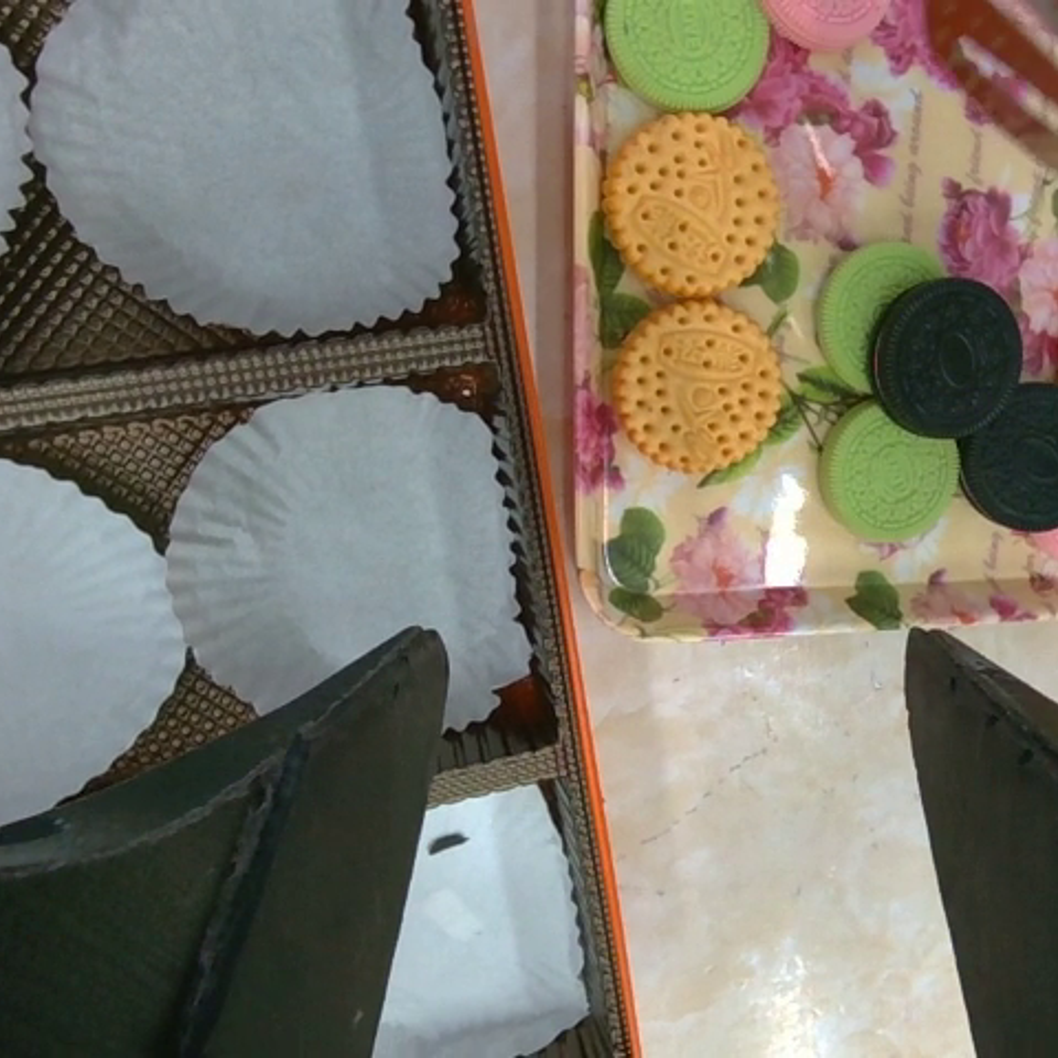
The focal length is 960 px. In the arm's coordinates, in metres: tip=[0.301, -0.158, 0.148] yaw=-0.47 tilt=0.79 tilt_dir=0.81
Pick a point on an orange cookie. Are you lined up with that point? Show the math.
Orange cookie: pixel (693, 197)
Spot straight below the gripper: (575, 569)
Gap right in the image ≈ 0.038 m
Gap up in the image ≈ 0.095 m
Image right, in the arm's axes = (cos(yaw), sin(yaw)) = (cos(-0.47), sin(-0.47)) = (0.892, -0.453)
Image up, in the arm's axes = (-sin(yaw), cos(yaw)) = (0.453, 0.892)
Move = gap right × image right + gap up × image up = 0.038 × (0.892, -0.453) + 0.095 × (0.453, 0.892) = (0.077, 0.068) m
Goal = tip + move = (0.301, -0.158) + (0.077, 0.068) = (0.378, -0.090) m
Length of the move = √(0.077² + 0.068²) = 0.103 m
Lined up (within 0.02 m)? 0.103 ≥ 0.02, so no
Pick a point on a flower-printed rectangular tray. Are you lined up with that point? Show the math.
Flower-printed rectangular tray: pixel (717, 556)
Spot straight below the gripper: (575, 569)
Gap right in the image ≈ 0.053 m
Gap up in the image ≈ -0.007 m
Image right, in the arm's axes = (cos(yaw), sin(yaw)) = (cos(-0.47), sin(-0.47)) = (0.892, -0.453)
Image up, in the arm's axes = (-sin(yaw), cos(yaw)) = (0.453, 0.892)
Move = gap right × image right + gap up × image up = 0.053 × (0.892, -0.453) + (-0.007) × (0.453, 0.892) = (0.044, -0.030) m
Goal = tip + move = (0.301, -0.158) + (0.044, -0.030) = (0.345, -0.188) m
Length of the move = √(0.044² + (-0.030)²) = 0.053 m
Lined up (within 0.02 m)? 0.053 ≥ 0.02, so no
